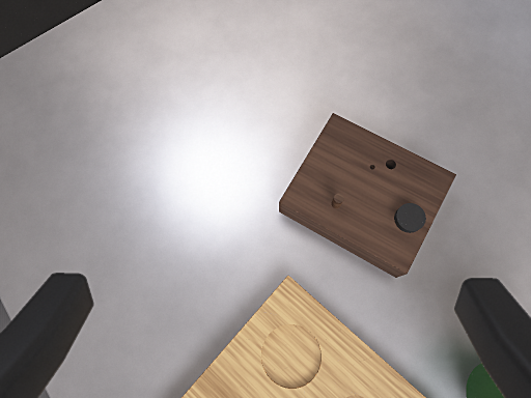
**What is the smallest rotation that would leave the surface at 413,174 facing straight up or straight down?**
0 degrees

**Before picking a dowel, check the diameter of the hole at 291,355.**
5.5 cm

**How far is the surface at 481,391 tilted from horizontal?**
83 degrees

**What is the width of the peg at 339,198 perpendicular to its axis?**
0.9 cm

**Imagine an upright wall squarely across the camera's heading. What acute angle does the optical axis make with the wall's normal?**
74 degrees

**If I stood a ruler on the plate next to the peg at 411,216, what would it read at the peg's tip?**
0.9 cm

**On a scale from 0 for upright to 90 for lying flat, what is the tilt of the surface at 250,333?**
90 degrees

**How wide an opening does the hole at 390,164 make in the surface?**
1.0 cm

